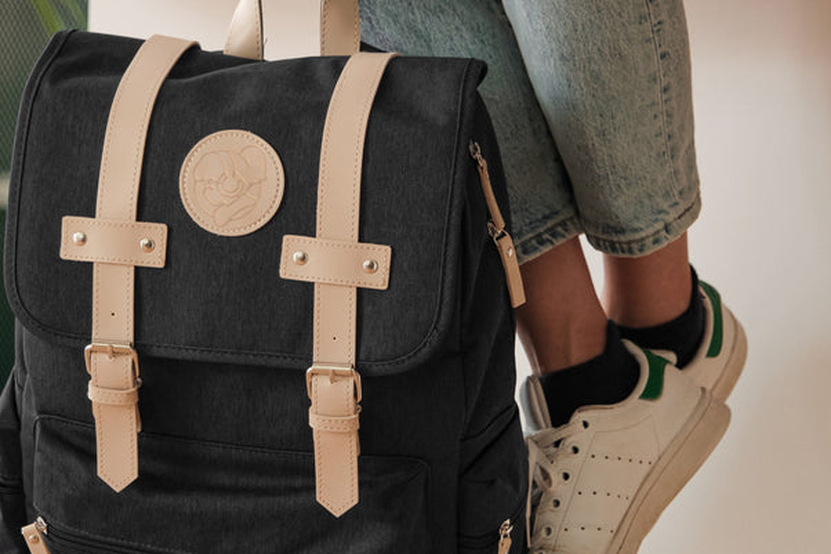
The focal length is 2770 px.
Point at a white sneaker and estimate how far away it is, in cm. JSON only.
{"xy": [602, 495], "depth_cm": 188.6}
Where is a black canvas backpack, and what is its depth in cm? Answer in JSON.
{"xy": [257, 388], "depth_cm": 179.0}
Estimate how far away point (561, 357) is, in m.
1.925
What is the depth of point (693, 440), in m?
1.921
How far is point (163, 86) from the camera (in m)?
1.827
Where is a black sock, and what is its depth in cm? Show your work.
Pixel: (591, 380)
Opposite edges: (547, 408), (632, 357)
Size in pixels = sqrt((632 - 547)^2 + (408 - 357)^2) = 99 px
Real size: about 6.9 cm
Depth = focal length * real size / size in pixels = 2770 * 6.9 / 99 = 193.1 cm
